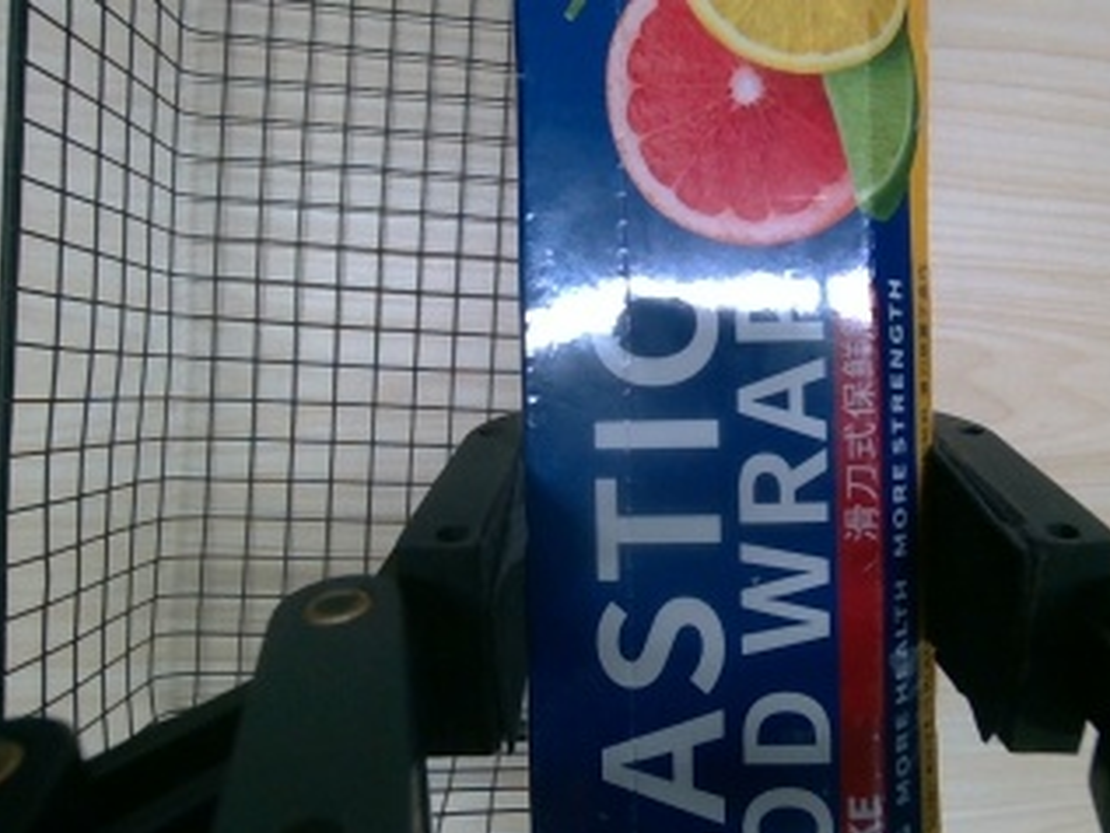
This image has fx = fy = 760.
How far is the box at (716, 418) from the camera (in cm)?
8.6
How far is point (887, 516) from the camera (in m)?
0.084
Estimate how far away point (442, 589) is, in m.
0.071
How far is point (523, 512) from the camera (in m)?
0.086
